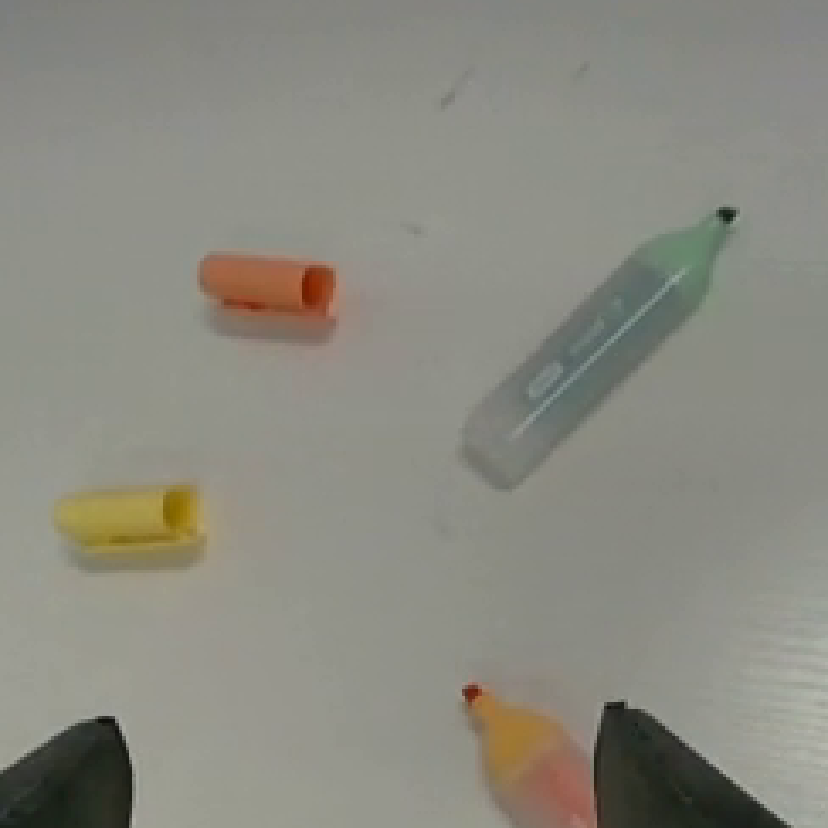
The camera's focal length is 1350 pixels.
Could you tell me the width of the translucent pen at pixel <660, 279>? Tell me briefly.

The span of the translucent pen at pixel <660, 279> from edge to edge is 2.4 cm.

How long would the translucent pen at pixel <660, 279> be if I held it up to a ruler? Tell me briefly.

The length of the translucent pen at pixel <660, 279> is about 10.9 cm.

